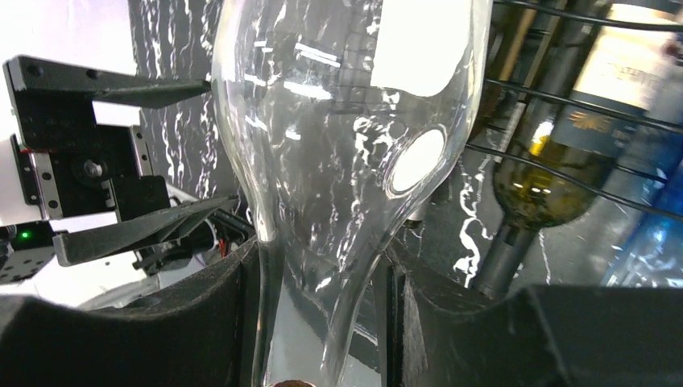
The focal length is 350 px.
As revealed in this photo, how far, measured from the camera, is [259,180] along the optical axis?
0.11 meters

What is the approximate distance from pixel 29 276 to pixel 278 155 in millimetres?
384

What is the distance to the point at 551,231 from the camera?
0.32 metres

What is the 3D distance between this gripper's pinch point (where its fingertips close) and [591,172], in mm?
191

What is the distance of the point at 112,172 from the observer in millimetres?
282

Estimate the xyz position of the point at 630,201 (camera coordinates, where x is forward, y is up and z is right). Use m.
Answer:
(0.274, -0.004, 0.229)

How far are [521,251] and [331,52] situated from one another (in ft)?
0.79

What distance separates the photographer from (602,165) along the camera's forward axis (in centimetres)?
22.4

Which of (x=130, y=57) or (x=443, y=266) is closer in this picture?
(x=443, y=266)

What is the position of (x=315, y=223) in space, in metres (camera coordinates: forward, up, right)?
(0.117, -0.009, -0.009)

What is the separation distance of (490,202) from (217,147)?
447mm

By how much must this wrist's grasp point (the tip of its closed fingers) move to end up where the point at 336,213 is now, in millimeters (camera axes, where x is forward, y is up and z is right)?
(-33, 12, 6)

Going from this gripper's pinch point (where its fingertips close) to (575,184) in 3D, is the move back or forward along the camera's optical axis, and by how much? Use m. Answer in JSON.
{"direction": "forward", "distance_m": 0.082}

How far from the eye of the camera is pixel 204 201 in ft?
0.91

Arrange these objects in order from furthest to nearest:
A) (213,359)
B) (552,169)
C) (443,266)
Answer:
(443,266)
(552,169)
(213,359)

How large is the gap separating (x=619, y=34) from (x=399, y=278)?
0.21 metres

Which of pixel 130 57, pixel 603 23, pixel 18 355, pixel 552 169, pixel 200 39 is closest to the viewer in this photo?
pixel 18 355

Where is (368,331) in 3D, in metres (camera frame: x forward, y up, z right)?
(0.480, -0.185, 0.036)

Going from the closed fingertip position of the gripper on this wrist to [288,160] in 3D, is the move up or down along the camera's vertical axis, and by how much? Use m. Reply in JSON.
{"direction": "up", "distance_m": 0.029}

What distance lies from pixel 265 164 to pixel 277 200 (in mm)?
12

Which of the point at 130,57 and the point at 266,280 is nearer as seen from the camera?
the point at 266,280

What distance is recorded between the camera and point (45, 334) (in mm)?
35

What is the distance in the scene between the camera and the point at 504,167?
26.3cm

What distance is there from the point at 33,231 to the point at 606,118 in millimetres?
464

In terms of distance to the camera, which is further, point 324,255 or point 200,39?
point 200,39

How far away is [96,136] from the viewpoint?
270 millimetres

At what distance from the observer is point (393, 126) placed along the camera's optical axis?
0.370 feet
